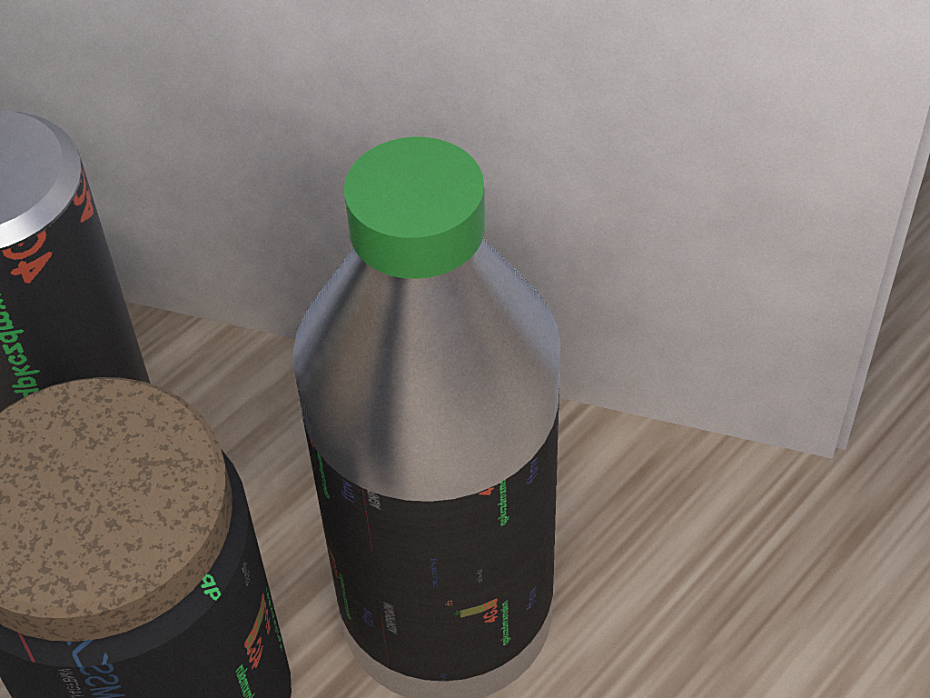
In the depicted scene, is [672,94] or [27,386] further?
[27,386]

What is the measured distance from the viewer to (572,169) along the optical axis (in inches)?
17.35

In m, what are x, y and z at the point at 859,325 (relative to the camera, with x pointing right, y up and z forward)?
(0.115, 0.007, 0.455)

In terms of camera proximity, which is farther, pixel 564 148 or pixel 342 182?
pixel 342 182

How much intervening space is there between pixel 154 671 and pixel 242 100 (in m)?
0.173

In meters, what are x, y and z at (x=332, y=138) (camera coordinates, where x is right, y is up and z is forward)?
(-0.039, 0.062, 0.460)

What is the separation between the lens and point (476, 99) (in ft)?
1.413

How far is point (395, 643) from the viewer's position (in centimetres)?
43.4

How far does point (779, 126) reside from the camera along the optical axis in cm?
40.6

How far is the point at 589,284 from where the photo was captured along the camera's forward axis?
476 millimetres

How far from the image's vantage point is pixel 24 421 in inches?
14.99

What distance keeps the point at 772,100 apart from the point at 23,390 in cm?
22.1

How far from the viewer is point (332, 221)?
0.489m

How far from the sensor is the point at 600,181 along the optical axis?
0.441 m

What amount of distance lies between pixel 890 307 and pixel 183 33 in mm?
261

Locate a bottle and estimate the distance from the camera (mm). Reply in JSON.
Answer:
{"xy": [432, 431], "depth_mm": 356}

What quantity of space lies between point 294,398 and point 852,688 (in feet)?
0.665
